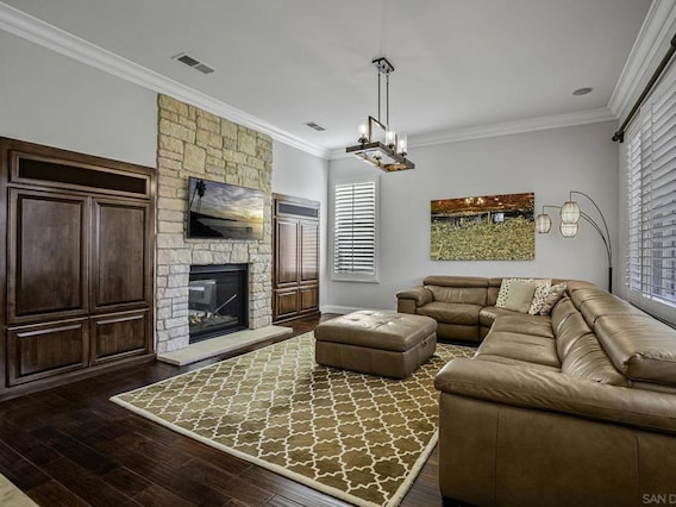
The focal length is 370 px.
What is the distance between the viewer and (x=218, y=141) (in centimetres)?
504

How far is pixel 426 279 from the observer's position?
5892mm

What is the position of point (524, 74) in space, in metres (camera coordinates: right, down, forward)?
(2.05, -1.97, 3.95)

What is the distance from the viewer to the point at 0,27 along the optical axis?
3.14 m

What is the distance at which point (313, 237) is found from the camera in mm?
6870

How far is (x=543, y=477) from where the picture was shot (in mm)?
1465

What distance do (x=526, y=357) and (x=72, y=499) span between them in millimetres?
2908

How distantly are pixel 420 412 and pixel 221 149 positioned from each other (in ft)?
13.6

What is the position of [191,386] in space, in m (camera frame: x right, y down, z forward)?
(-1.33, 1.21, 3.39)

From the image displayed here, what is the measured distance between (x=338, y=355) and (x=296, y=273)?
292 centimetres

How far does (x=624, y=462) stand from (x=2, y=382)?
4.26 meters

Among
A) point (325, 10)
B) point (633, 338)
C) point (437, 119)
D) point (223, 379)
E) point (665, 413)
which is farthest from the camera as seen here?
point (437, 119)

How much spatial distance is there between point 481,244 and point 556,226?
3.49 feet

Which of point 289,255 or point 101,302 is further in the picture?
point 289,255

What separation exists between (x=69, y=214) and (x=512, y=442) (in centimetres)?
401

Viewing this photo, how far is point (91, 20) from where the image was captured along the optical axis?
321cm

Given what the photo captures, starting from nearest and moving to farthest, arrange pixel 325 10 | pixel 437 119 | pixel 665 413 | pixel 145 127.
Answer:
1. pixel 665 413
2. pixel 325 10
3. pixel 145 127
4. pixel 437 119

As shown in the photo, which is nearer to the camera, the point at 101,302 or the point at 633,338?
the point at 633,338

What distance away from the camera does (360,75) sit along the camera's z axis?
406 centimetres

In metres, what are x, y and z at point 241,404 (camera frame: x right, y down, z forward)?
(-0.78, 1.21, 2.99)

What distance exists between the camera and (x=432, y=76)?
4.04 metres

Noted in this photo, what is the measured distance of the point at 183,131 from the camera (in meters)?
4.60
